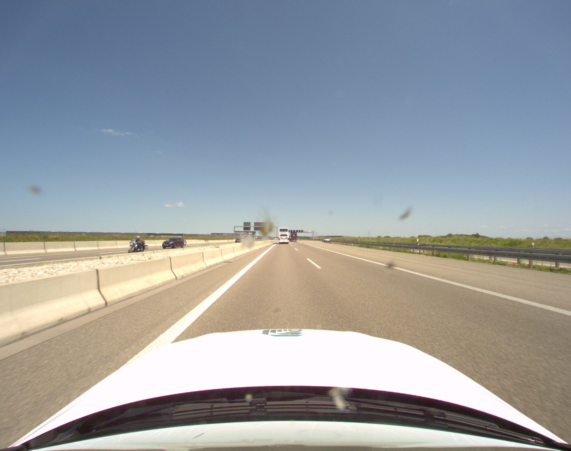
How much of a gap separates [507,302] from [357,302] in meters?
3.27

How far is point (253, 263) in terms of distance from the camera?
14.9 meters

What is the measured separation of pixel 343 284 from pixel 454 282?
146 inches

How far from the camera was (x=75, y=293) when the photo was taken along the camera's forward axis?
4889 millimetres

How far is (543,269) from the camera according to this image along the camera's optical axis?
36.0 feet

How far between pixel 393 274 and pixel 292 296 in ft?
18.0

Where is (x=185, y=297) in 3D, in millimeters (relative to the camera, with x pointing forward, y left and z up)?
(6206, 2579, -1831)

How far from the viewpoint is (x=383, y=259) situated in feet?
54.2

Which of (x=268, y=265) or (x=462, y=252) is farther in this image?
(x=462, y=252)

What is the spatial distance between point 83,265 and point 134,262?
138 cm

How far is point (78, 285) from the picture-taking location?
195 inches

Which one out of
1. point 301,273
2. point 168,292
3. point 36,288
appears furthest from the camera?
point 301,273

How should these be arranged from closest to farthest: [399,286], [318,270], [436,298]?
[436,298] < [399,286] < [318,270]

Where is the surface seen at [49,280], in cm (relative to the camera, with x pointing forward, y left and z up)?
(438, 434, -100)

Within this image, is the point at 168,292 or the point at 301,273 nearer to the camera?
the point at 168,292

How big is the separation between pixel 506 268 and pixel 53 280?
1598cm

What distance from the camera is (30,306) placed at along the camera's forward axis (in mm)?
4010

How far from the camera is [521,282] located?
26.6 ft

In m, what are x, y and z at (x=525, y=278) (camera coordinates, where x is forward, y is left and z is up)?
(8.72, -8.28, -1.83)

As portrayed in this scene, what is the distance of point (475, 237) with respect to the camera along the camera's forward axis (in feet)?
124

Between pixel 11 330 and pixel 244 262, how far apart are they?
39.2 ft

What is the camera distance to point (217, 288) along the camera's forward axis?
737 cm

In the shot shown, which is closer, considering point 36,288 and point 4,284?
point 4,284
